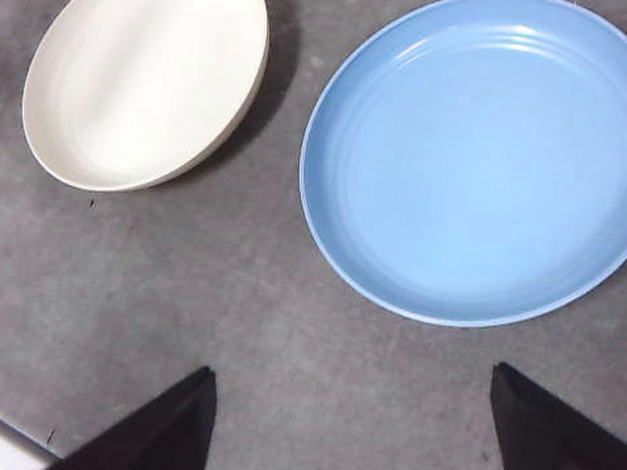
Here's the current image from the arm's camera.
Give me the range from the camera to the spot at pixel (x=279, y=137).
It's roughly 40.2 centimeters from the lens.

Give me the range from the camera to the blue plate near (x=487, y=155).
It's roughly 34.0 centimeters from the lens.

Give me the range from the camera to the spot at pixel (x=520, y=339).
It's roughly 30.4 centimeters from the lens.

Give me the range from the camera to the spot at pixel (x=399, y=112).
It's roughly 36.9 centimeters from the lens.

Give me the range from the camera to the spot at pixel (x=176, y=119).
It's roughly 42.9 centimeters from the lens.

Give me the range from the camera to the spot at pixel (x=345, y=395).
It's roughly 32.7 centimeters from the lens.

